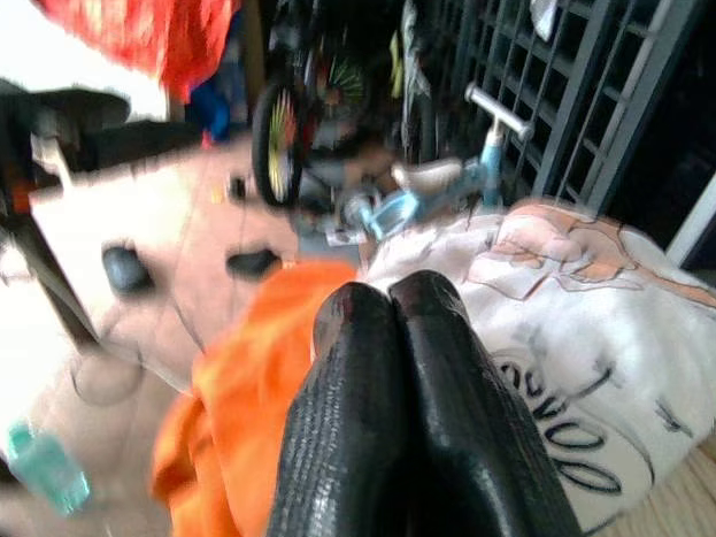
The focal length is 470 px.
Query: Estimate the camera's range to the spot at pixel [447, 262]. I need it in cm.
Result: 15.7 cm
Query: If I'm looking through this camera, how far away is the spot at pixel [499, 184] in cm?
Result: 131.0 cm
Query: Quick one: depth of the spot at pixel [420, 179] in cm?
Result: 122.7 cm
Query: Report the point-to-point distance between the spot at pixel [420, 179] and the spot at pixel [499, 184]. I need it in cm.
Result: 25.0 cm
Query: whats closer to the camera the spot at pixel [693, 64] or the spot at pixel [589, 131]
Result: The spot at pixel [693, 64]
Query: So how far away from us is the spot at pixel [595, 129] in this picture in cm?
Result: 107.7 cm
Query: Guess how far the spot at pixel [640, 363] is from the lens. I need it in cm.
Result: 10.4 cm
